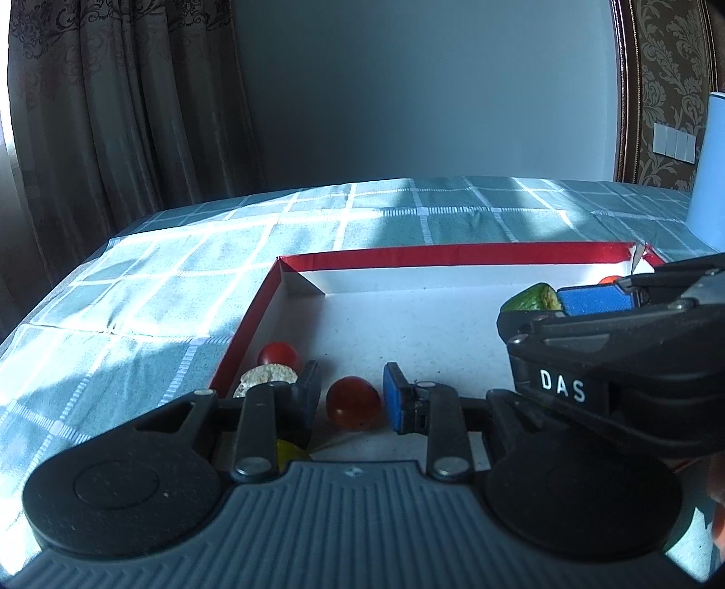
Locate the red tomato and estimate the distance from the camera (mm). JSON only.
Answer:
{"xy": [354, 402], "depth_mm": 151}

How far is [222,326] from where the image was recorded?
0.243 m

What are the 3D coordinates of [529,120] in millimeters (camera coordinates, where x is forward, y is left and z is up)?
(825, -531, 501)

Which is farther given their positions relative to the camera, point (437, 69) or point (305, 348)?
point (437, 69)

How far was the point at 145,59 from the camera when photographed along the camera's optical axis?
624mm

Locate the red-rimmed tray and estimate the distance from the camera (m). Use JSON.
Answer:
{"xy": [452, 261], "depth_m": 0.246}

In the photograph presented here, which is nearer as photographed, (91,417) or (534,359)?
(534,359)

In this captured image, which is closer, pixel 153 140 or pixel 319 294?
pixel 319 294

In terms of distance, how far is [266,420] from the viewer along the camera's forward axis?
0.255 feet

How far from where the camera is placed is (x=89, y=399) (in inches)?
7.14

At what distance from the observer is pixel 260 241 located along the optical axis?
37.2cm

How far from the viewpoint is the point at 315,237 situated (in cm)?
36.5

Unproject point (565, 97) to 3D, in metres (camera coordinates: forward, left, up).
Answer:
(0.733, -0.628, 0.562)

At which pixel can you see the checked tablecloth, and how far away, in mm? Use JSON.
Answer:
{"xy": [407, 213], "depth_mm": 392}

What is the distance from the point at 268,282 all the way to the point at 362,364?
9.1 centimetres

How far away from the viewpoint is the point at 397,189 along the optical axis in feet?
1.583

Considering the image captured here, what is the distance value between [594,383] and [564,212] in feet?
1.233

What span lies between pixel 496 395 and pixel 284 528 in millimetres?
72

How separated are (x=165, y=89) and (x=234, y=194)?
18.76 inches

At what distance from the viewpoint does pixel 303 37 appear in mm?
890
